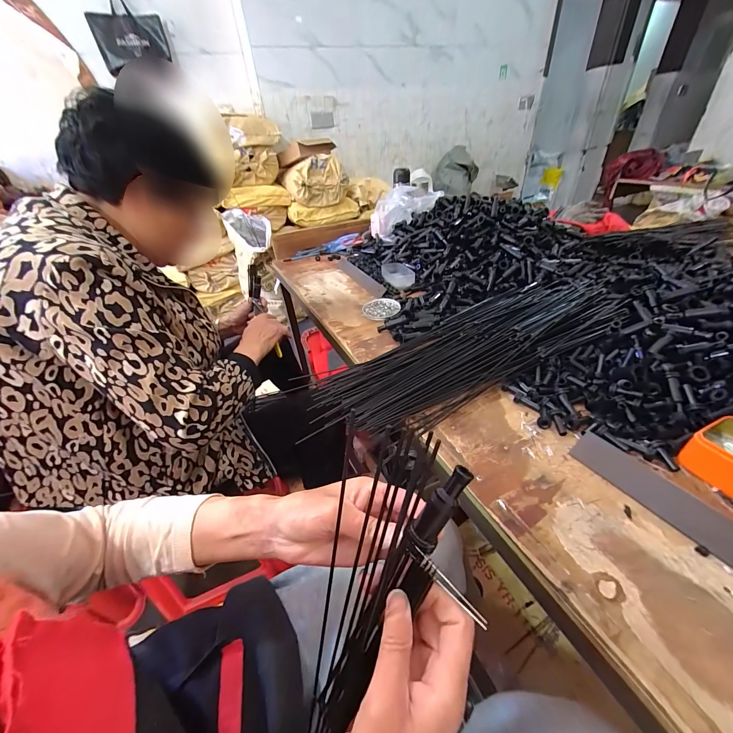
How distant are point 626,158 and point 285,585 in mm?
2620

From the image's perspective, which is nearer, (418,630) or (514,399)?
(418,630)

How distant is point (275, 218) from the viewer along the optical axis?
210.6cm

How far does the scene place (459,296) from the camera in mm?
730

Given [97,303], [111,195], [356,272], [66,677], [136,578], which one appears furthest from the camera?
[356,272]

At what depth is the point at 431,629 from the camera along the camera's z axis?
0.759ft

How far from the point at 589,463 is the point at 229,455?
60.4 centimetres

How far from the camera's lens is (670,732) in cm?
22.8

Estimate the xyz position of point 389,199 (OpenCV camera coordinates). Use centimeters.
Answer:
(7.4, -53.4, 100.2)

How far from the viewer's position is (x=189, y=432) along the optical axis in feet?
1.521

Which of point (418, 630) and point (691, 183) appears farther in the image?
point (691, 183)

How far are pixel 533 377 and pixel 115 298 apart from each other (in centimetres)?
63.6

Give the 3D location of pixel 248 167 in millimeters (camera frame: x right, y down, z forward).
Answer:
(-722, -1219, 1915)

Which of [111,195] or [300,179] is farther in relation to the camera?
[300,179]

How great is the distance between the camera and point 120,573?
1.053 feet

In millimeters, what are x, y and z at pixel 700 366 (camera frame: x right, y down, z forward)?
(458, 0, 428)

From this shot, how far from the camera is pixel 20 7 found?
155.5cm

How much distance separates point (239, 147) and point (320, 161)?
492 mm

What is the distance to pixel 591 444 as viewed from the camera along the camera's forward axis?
0.406 m

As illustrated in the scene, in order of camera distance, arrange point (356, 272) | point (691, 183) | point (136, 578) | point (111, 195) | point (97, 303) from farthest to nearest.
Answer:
point (691, 183), point (356, 272), point (111, 195), point (97, 303), point (136, 578)

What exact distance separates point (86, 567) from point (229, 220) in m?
2.053

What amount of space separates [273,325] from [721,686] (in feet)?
2.459

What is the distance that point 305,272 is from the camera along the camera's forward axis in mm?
1018
